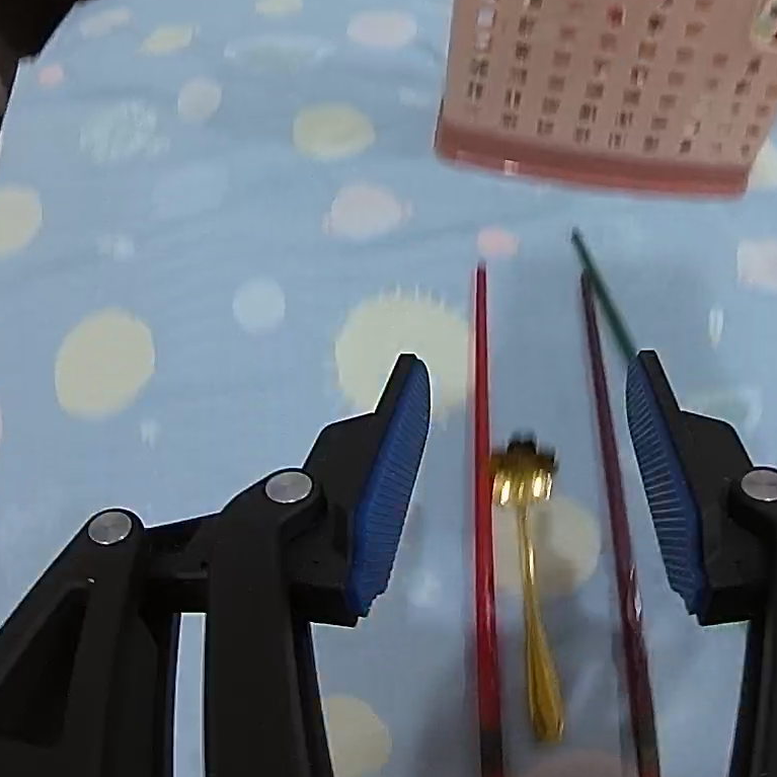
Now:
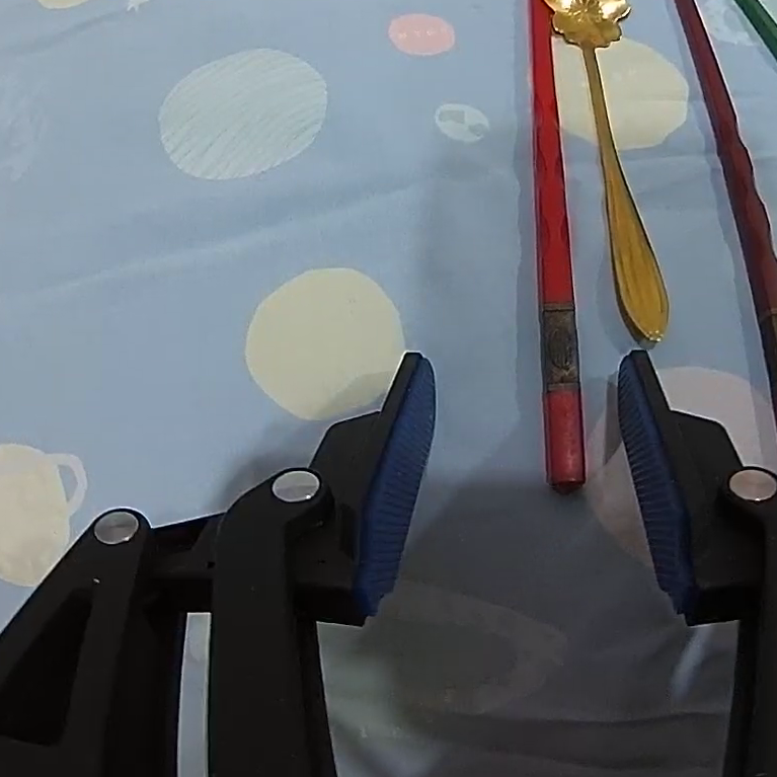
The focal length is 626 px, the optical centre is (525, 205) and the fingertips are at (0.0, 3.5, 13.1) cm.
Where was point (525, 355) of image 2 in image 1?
[466, 752]
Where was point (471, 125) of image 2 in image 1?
[429, 589]
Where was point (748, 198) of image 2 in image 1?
[635, 646]
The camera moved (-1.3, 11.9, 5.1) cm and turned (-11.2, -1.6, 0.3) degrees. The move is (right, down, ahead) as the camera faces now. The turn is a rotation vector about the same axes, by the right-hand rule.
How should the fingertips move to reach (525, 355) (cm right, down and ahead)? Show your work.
In image 1: (466, 752)
Lens distortion: too large to triangulate
Estimated depth ~ 13.3 cm
Right of the camera = (x - centre x) * depth / focal length = (525 - 525) * 13.3 / 626 = 0.0 cm
Down from the camera = (y - centre y) * depth / focal length = (355 - 205) * 13.3 / 626 = 3.2 cm
Offset = (right, down, depth) - fingertips = (0.0, 3.2, 13.3) - (0.0, 3.5, 13.1) = (0.0, -0.3, 0.2) cm
Would the fingertips close on that exact spot? yes
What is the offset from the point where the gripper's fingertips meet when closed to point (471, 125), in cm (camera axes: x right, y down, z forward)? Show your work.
In image 1: (429, 589)
Lens distortion: too large to triangulate
Estimated depth ~ 16.4 cm
Right of the camera = (x - centre x) * depth / focal length = (471 - 525) * 16.4 / 626 = -1.4 cm
Down from the camera = (y - centre y) * depth / focal length = (125 - 205) * 16.4 / 626 = -2.1 cm
Offset = (right, down, depth) - fingertips = (-1.4, -2.1, 16.4) - (0.0, 3.5, 13.1) = (-1.4, -5.6, 3.3) cm
Would the fingertips close on that exact spot? no
